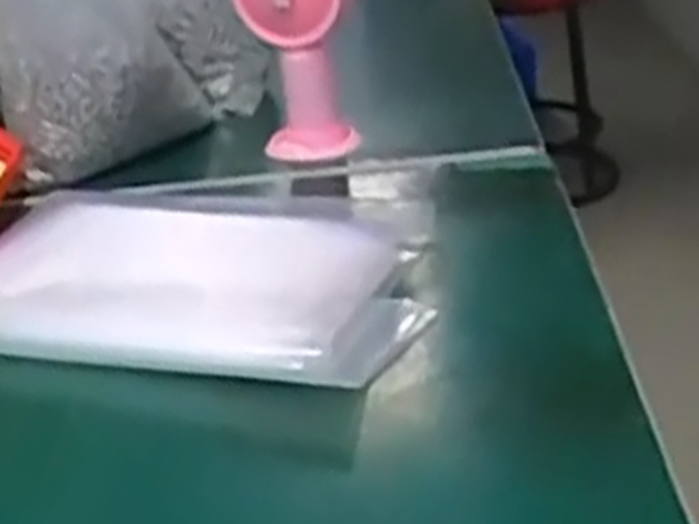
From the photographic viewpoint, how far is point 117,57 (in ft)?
2.812

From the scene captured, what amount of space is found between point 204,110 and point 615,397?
45.7 cm

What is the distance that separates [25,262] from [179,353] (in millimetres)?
160

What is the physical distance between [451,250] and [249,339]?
0.533 ft

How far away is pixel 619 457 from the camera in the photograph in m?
0.591

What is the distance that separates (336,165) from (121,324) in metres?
0.269

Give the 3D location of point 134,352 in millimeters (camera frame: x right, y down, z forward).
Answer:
(-101, 43, 597)

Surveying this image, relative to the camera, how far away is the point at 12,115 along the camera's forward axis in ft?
2.821

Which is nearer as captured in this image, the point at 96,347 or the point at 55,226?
the point at 96,347

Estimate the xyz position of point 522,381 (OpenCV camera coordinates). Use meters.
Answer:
(0.077, 0.054, 0.580)

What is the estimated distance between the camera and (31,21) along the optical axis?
0.987 metres

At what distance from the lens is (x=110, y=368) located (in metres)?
0.599

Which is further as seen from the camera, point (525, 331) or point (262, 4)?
point (262, 4)

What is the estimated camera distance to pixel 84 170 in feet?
2.766

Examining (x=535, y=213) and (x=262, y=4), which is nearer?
(x=535, y=213)

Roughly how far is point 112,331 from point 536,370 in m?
0.198

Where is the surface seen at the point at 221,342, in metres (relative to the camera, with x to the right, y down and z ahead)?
(-0.058, 0.037, 0.582)

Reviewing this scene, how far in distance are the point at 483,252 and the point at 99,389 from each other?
0.220m

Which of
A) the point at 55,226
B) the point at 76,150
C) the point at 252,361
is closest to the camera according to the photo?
the point at 252,361

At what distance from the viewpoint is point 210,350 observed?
0.584 meters

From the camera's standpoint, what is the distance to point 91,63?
0.854m

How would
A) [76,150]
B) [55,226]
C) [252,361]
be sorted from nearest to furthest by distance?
[252,361] < [55,226] < [76,150]

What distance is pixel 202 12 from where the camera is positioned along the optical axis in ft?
3.270
